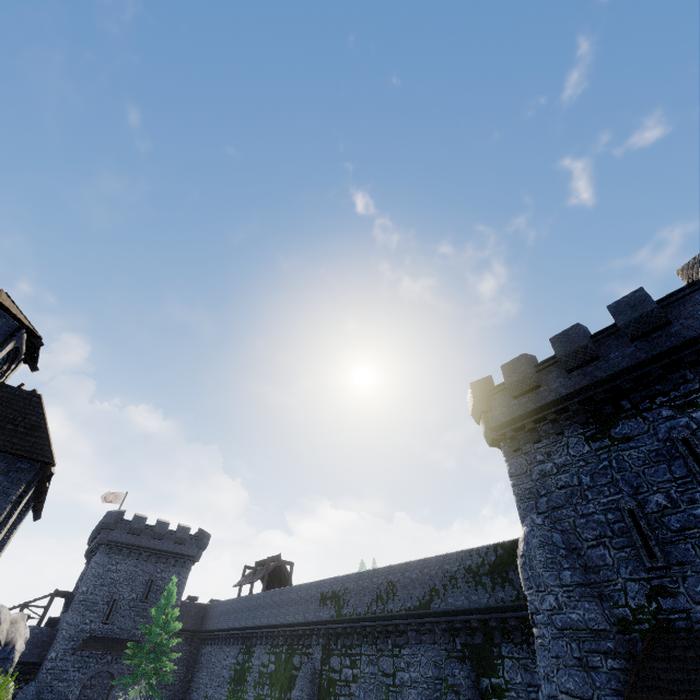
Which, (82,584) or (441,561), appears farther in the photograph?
(82,584)

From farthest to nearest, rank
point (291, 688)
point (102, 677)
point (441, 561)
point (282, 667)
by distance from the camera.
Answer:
point (102, 677) → point (282, 667) → point (291, 688) → point (441, 561)

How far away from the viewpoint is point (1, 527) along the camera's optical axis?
12.0m

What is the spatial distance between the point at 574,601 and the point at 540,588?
103cm

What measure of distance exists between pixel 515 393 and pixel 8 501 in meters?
20.2

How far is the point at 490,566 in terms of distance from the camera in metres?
17.2

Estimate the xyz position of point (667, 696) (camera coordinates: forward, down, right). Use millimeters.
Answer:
(8711, 8616, 7908)

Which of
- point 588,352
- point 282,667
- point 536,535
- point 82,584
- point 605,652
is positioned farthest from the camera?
point 82,584

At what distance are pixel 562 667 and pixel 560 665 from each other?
7 centimetres

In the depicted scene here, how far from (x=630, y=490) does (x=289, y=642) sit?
2762 cm

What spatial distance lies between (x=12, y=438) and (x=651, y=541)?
22.0 metres

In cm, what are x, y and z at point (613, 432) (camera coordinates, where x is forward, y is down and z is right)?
(1312, 310, 986)

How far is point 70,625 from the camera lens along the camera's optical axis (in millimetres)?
33031

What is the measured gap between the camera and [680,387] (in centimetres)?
1207

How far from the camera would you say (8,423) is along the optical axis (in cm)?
1325

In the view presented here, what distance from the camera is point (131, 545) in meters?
38.5

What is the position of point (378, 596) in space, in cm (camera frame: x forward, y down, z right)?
(2180, 1536, 181)

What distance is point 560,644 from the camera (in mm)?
11008

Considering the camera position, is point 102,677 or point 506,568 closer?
point 506,568

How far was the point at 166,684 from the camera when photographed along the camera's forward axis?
36938 mm

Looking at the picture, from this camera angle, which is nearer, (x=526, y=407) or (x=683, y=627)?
(x=683, y=627)

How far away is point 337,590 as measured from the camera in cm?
2505

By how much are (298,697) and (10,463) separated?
75.8ft
